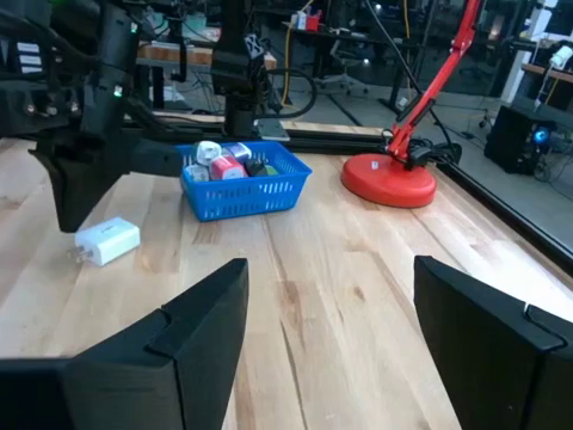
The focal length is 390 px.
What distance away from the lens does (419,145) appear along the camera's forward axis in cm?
64.1

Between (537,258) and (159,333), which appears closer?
(159,333)

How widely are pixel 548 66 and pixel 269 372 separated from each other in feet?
12.86

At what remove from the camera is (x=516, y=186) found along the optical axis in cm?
289.5

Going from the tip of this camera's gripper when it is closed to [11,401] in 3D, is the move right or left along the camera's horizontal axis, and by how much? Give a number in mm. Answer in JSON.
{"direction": "left", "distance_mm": 40}

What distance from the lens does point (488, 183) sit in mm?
2896

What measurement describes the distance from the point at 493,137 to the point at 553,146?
18.21 inches

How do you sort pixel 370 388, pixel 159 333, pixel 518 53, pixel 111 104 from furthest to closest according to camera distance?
pixel 518 53, pixel 111 104, pixel 370 388, pixel 159 333

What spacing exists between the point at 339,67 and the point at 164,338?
16.199 ft

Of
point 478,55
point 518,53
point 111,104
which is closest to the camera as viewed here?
point 111,104

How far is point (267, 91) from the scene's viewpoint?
63.7cm

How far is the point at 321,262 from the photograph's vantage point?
0.42 metres

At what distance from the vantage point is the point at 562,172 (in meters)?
3.11

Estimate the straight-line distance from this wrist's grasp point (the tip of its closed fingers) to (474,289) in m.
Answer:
0.04

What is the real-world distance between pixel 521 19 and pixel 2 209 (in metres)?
4.37

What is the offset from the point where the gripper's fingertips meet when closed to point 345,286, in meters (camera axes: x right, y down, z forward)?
(0.045, 0.053, 0.279)

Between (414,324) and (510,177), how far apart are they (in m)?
3.22

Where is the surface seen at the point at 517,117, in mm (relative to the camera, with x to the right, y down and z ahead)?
(1905, -802, 3107)

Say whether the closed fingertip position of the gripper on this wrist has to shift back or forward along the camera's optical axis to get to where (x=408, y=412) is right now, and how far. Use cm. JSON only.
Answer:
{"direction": "forward", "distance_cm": 16.6}

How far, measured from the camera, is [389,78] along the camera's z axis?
15.522 ft

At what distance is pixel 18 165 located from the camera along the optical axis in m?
0.53

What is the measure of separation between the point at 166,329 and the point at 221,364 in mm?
20

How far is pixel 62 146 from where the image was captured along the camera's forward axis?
33.8 cm

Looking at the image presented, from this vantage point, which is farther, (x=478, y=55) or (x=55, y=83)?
(x=478, y=55)

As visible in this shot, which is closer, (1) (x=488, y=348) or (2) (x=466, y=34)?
(1) (x=488, y=348)

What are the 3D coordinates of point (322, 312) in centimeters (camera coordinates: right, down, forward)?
(3.3, 8.8, 35.3)

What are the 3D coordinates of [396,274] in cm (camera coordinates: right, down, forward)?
(11.9, 6.3, 41.4)
